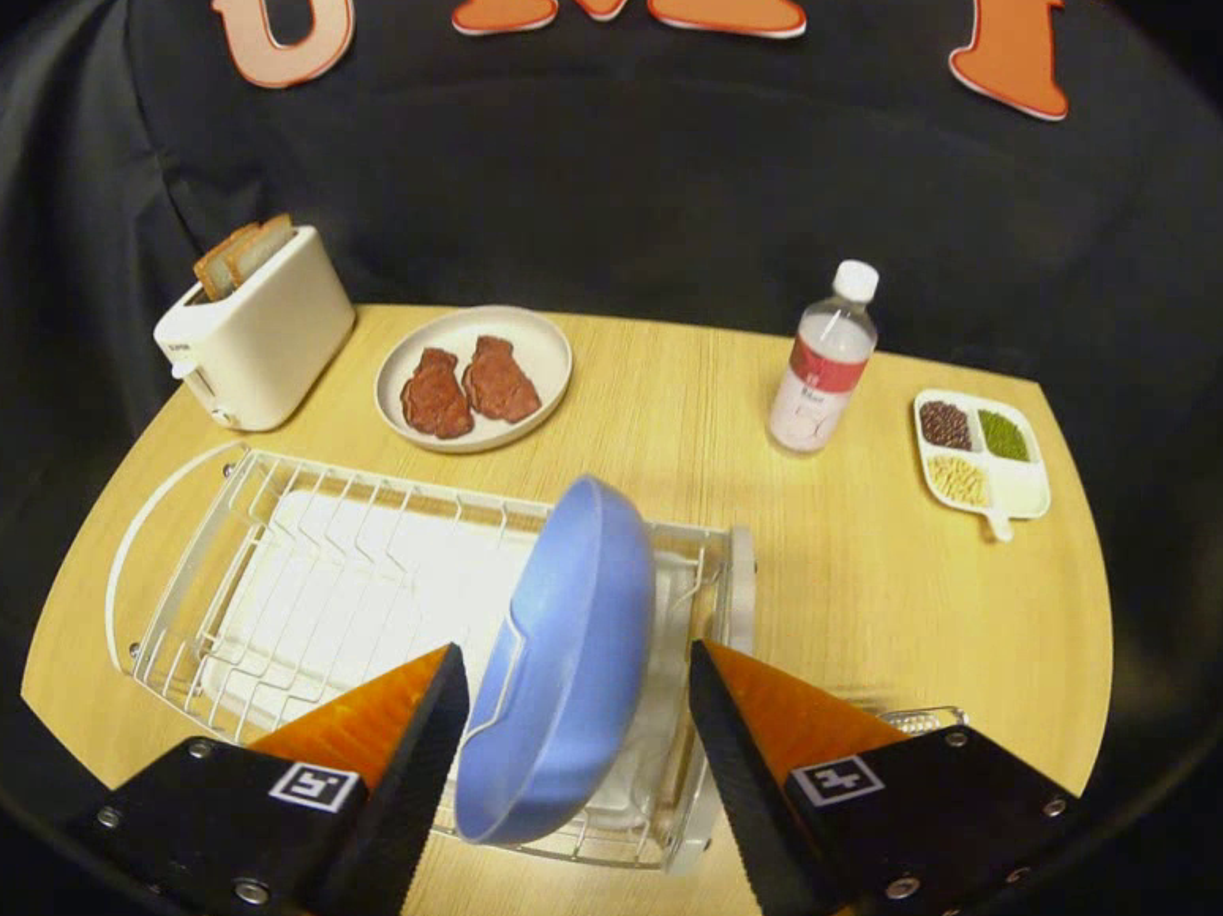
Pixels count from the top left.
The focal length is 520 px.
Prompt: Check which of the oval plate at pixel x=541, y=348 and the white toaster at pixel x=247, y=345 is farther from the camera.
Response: the oval plate

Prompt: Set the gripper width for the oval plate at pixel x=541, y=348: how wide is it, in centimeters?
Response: 19.3 centimeters

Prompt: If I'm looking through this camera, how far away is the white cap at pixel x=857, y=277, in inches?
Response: 11.3 inches

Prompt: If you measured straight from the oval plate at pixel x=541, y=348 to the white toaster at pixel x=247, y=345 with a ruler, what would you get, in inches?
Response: 11.2 inches

